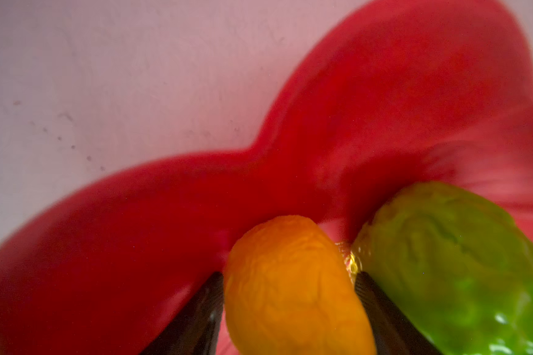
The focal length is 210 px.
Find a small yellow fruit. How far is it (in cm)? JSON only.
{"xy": [294, 308], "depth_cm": 6.6}
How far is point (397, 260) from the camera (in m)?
0.088
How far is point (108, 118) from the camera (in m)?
0.070
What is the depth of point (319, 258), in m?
0.075
